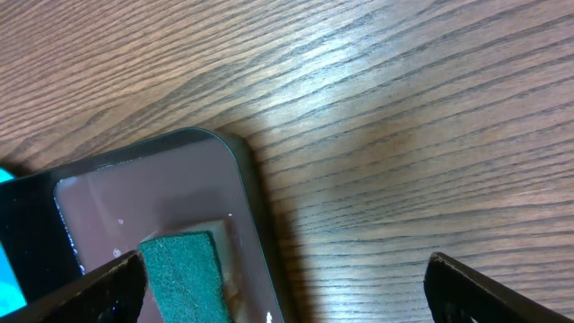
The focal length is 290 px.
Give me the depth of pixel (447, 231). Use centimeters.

17.2 cm

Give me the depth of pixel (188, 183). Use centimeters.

20.1 cm

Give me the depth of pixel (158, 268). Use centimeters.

18.6 cm

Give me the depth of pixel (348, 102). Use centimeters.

17.0 cm

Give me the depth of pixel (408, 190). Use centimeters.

17.3 cm

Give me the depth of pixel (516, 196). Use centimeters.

16.0 cm

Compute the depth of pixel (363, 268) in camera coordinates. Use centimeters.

18.8 cm

